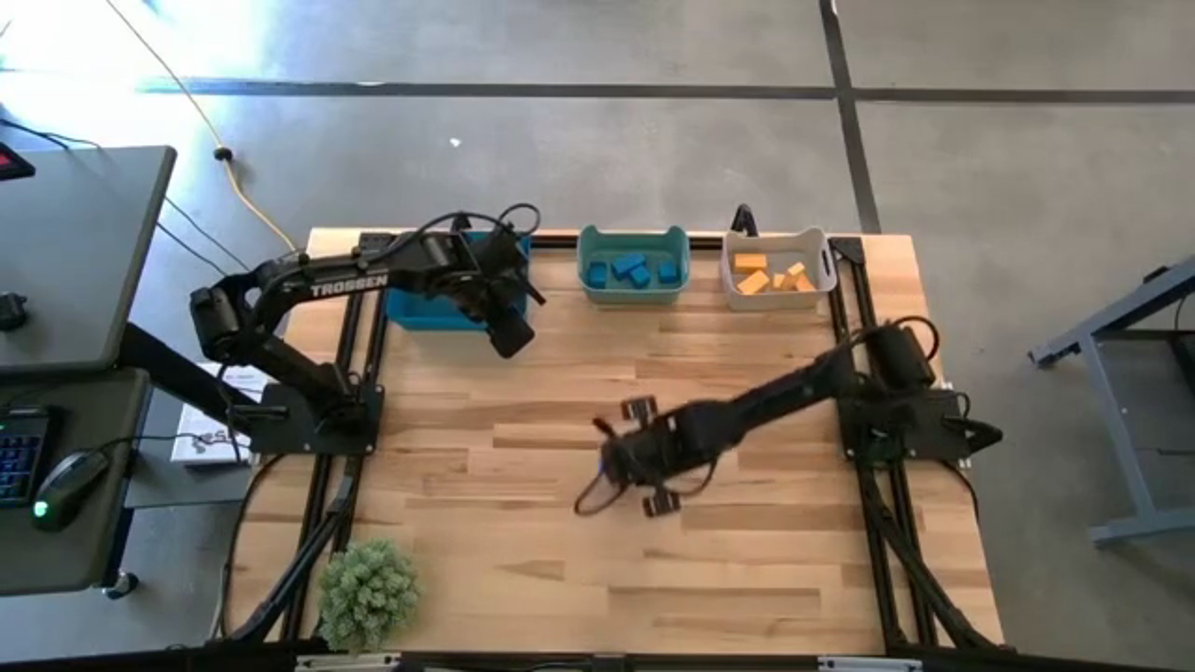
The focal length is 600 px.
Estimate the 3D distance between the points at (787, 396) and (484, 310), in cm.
46.5
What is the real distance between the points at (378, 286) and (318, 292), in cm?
7.3
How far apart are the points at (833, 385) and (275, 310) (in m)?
0.637
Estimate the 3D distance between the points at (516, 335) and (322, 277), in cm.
29.5
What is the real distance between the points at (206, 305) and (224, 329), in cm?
4.3
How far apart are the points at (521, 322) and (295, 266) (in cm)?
32.8
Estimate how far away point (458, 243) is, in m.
0.824
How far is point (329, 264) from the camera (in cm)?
71.3
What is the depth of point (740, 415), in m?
0.725
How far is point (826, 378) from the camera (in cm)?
67.1
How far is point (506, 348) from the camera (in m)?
0.906
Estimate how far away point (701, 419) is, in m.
0.747
